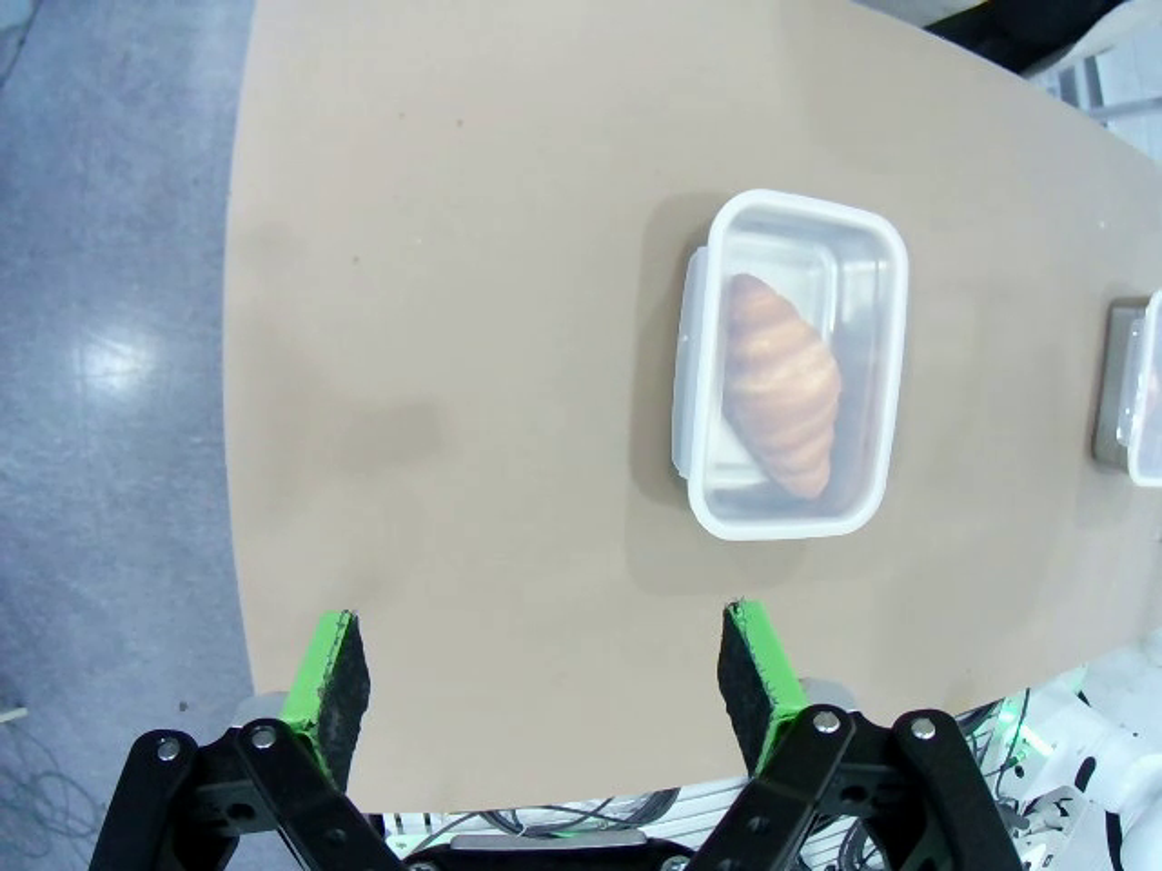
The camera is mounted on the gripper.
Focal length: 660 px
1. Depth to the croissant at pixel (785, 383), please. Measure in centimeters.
41.5 cm
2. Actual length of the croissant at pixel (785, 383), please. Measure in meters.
0.126 m
